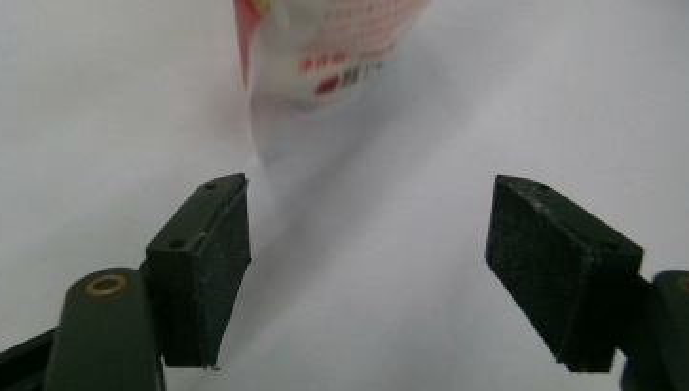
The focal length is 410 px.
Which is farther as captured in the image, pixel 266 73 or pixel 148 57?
pixel 148 57

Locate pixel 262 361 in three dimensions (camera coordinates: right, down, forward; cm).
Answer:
(-2.6, 5.2, 12.8)

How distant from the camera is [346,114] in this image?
0.169 metres

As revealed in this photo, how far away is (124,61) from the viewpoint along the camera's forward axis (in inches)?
6.08

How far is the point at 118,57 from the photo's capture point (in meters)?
0.154

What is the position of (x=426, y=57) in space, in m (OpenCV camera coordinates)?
(0.037, -0.063, 0.190)

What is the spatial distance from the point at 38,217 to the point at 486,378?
0.159m

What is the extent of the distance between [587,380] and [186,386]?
13.9cm

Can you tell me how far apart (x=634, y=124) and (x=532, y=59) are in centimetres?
5.9

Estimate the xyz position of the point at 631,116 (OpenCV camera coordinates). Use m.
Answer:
(0.140, -0.039, 0.206)

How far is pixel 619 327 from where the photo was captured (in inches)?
2.88

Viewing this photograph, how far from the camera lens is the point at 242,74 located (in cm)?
16.4

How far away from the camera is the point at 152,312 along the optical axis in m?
0.066

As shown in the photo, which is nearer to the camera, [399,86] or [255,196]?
[255,196]

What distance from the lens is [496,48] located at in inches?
7.98

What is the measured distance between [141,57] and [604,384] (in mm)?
212

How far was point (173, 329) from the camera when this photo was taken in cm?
7.0

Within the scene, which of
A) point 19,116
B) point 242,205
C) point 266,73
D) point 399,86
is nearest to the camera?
point 242,205

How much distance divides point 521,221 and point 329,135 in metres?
0.089

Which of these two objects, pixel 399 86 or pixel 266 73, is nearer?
pixel 266 73

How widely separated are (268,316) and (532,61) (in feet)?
0.566

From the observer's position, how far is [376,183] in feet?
0.527

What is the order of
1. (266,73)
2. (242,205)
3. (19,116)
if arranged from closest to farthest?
1. (242,205)
2. (266,73)
3. (19,116)
